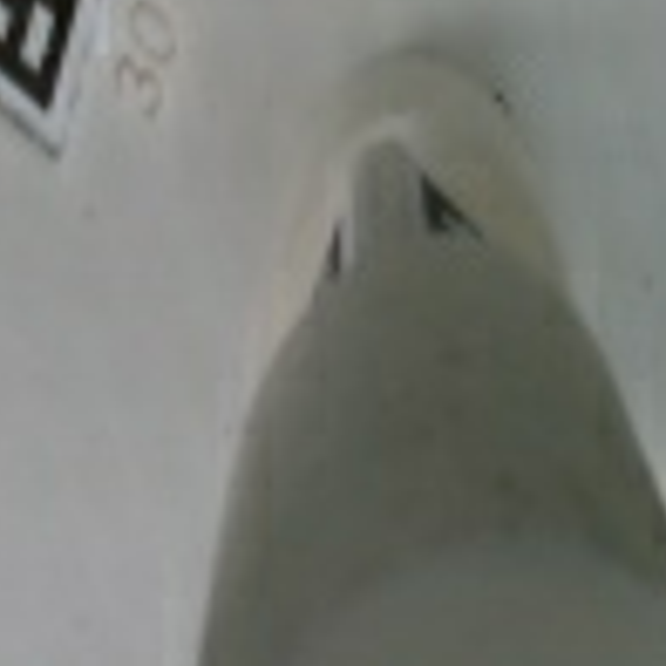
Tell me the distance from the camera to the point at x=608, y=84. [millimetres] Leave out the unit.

150

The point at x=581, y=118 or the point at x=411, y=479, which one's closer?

point at x=411, y=479

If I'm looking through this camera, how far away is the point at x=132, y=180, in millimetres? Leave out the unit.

157

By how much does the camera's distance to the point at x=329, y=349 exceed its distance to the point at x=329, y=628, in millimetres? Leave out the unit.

26

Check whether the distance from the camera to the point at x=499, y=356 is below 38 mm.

no

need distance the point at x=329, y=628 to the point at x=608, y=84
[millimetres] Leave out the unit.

99

